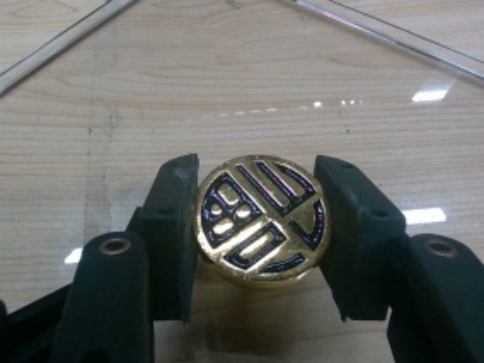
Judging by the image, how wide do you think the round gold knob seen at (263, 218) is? Around 27 millimetres.
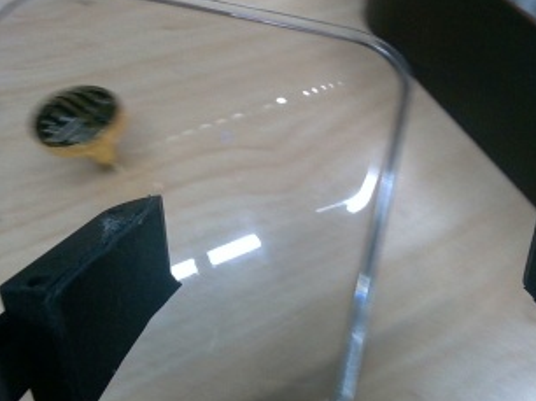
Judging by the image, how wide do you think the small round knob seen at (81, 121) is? Around 33 millimetres.
